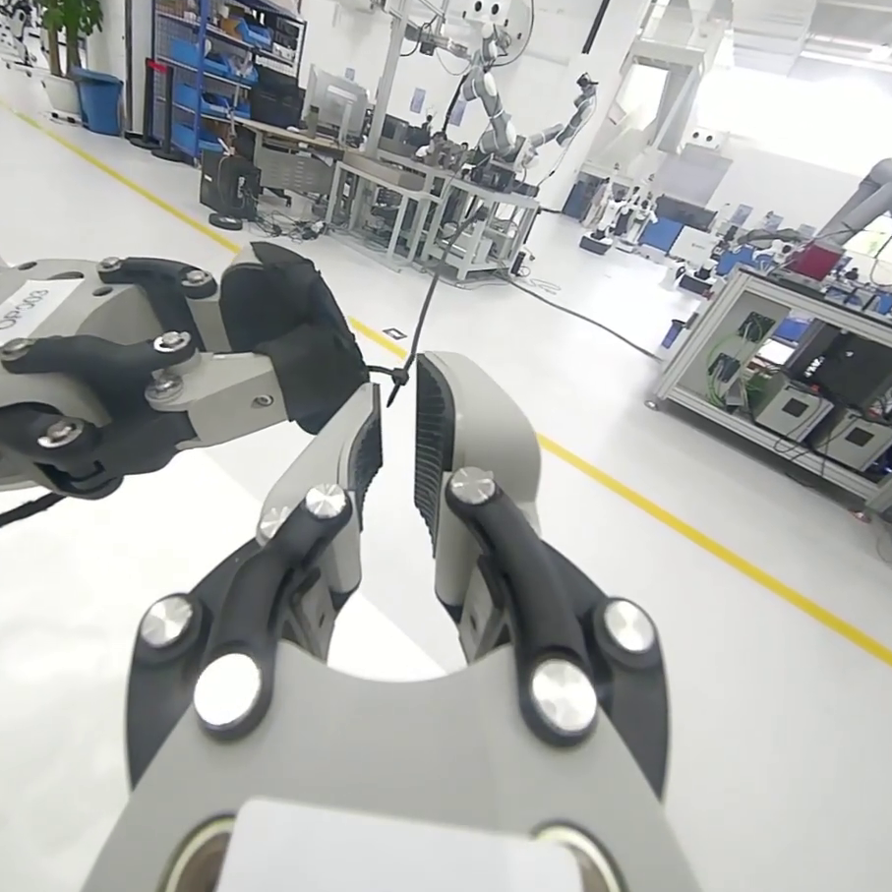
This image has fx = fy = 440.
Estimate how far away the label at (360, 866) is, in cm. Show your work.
Real size ≈ 3.6 cm
Endpoints: (223, 866), (576, 866)
Size in pixels = 576 - 223 = 353 px
Distance = focal length × real size / size in pixels = 440 × 3.6 / 353 = 4.5 cm
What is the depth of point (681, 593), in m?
1.535
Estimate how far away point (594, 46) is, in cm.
521.7
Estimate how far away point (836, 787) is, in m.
1.104
